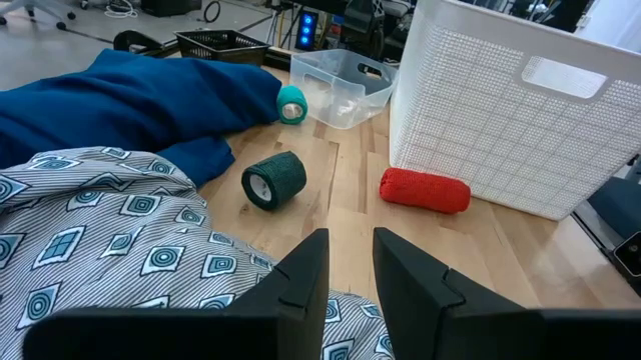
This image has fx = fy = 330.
Quick one: depth of the pale grey-blue patterned garment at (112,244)? Measure in inches. Just the number.
=> 6.4
Is the pale grey-blue patterned garment leftward or rightward of the gripper?
=> left
Which way, up or down in the wrist camera picture, should the jaws move so they point straight at the pale grey-blue patterned garment?
=> down
